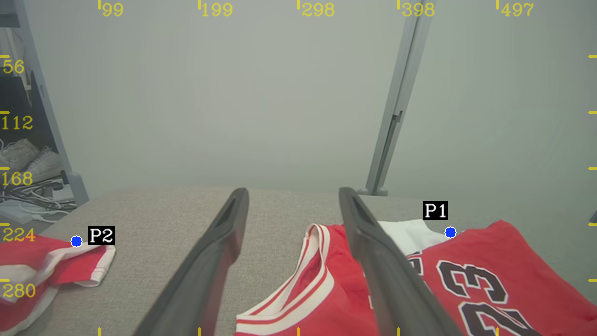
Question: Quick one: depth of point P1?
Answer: 365 mm

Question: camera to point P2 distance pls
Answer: 280 mm

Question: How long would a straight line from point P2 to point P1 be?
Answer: 535 mm

